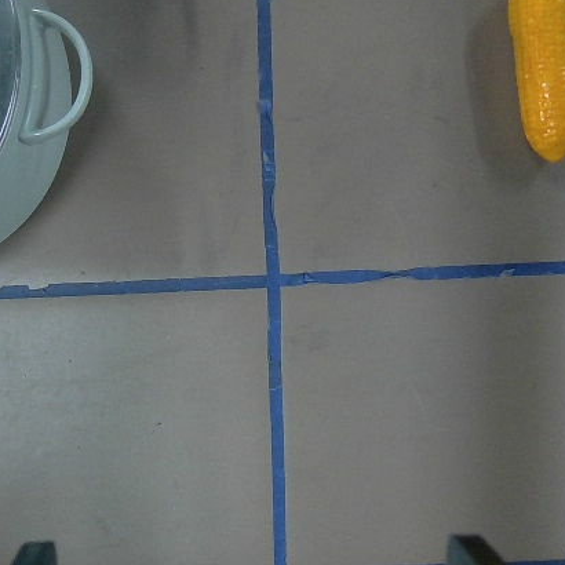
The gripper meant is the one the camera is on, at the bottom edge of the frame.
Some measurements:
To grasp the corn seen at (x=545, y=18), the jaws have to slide right.
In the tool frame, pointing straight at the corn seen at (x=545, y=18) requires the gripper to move up.
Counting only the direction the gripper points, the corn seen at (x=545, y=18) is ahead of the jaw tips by 290 mm.
